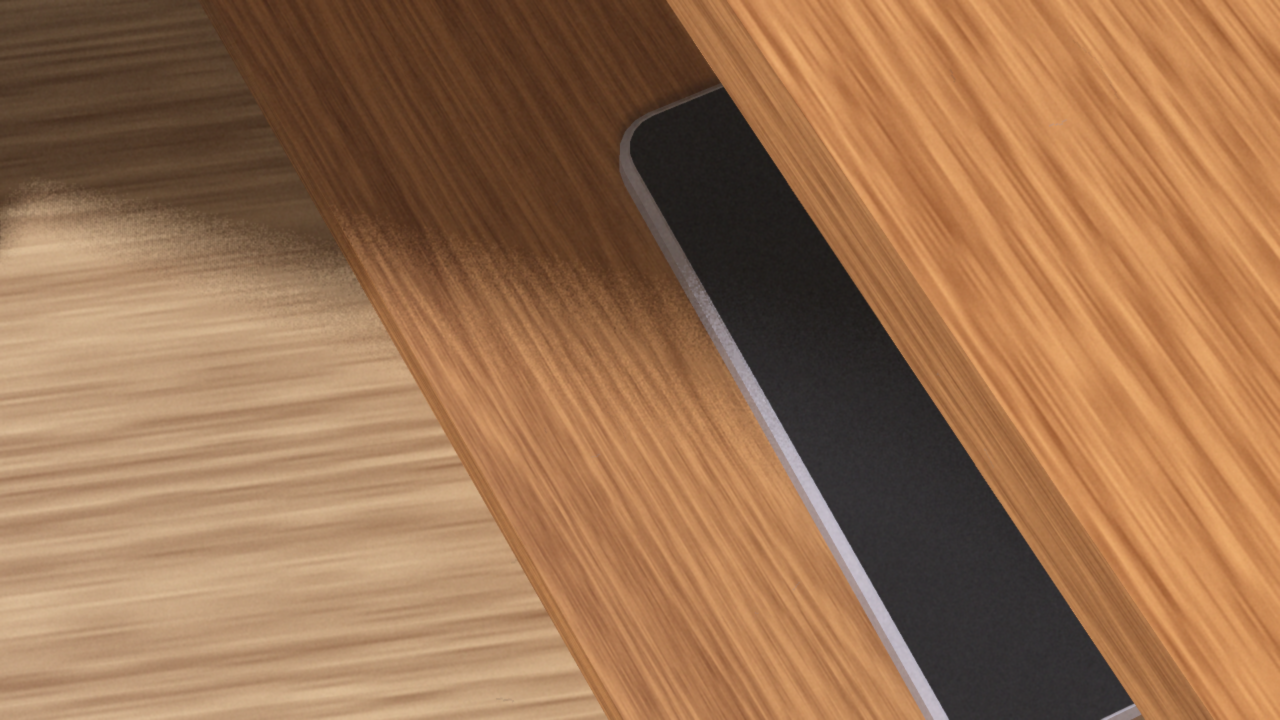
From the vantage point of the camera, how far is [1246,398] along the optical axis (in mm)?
239

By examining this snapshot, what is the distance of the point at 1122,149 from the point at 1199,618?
0.155ft

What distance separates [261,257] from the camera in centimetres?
54.6

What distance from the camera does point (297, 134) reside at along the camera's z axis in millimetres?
542

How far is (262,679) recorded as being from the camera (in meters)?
0.504

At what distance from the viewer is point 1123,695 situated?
48.0 centimetres

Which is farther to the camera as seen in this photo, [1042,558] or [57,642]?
[57,642]

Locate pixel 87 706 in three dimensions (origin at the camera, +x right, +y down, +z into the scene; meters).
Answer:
(-0.103, 0.065, 0.501)

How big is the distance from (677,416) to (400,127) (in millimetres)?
85

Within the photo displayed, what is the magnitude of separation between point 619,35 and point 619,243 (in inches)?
1.95

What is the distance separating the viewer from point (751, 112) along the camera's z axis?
267 mm

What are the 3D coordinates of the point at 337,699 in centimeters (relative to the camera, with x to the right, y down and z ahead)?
(-5.7, 6.3, 50.2)

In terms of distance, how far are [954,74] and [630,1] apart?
0.308 meters

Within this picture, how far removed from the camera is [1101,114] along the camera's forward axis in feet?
0.830

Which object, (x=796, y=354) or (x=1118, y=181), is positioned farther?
(x=796, y=354)

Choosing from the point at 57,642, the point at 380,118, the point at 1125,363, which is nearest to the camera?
the point at 1125,363

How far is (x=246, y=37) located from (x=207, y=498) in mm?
99

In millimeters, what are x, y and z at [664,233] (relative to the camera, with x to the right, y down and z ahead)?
(5, -25, 524)

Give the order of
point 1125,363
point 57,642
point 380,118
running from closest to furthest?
point 1125,363 → point 57,642 → point 380,118

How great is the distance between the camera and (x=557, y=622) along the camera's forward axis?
1.657ft

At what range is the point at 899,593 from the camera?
489 mm

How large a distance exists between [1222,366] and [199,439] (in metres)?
0.318
